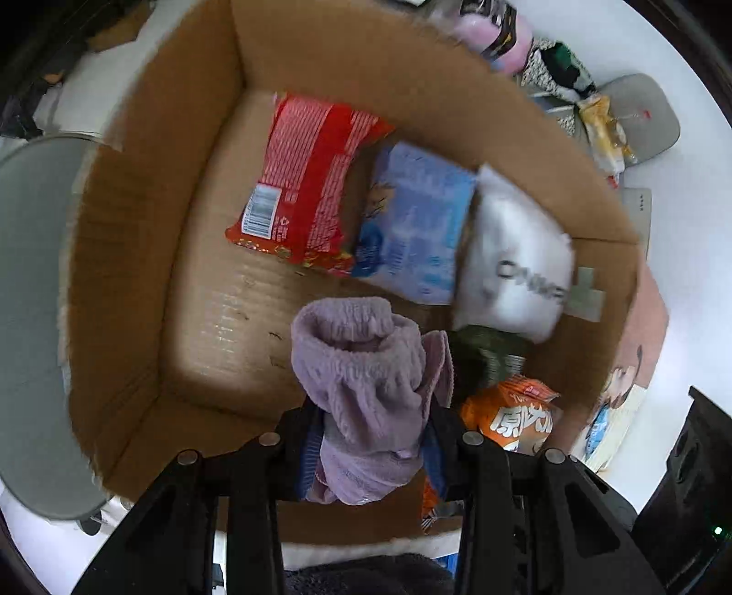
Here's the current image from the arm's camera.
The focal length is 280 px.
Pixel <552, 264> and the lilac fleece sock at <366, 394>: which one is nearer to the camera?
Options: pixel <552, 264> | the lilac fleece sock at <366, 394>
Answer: the lilac fleece sock at <366, 394>
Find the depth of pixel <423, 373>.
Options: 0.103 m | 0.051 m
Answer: 0.103 m
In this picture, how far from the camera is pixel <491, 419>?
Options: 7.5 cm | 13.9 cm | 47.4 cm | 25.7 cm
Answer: 13.9 cm
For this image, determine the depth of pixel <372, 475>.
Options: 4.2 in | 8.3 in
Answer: 4.2 in
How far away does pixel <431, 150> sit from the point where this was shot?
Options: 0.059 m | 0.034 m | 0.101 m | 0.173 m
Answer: 0.173 m
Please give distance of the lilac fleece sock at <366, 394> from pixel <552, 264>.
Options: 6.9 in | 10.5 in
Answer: 6.9 in
